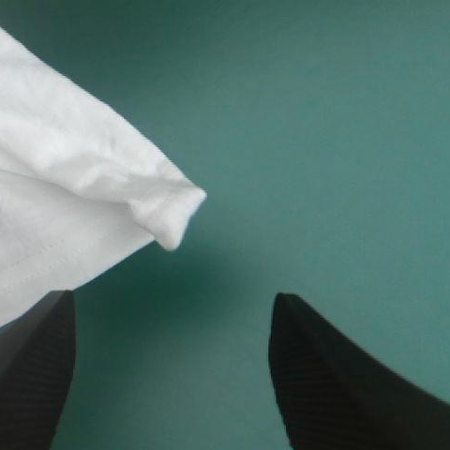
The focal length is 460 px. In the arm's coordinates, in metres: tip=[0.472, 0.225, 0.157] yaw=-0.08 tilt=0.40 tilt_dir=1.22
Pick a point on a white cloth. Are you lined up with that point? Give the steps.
White cloth: pixel (14, 187)
Spot straight below the gripper: (153, 284)
Gap right in the image ≈ -0.053 m
Gap up in the image ≈ 0.037 m
Image right, in the arm's axes = (cos(yaw), sin(yaw)) = (cos(-0.08), sin(-0.08)) = (0.997, -0.080)
Image up, in the arm's axes = (-sin(yaw), cos(yaw)) = (0.080, 0.997)
Move = gap right * image right + gap up * image up = -0.053 * (0.997, -0.080) + 0.037 * (0.080, 0.997) = (-0.050, 0.041) m
Target = tip + move = (0.472, 0.225) + (-0.050, 0.041) = (0.422, 0.266) m
Distance to move = sqrt((-0.050)^2 + 0.041^2) = 0.065 m
Lined up (within 0.02 m)? 0.065 >= 0.02, so no
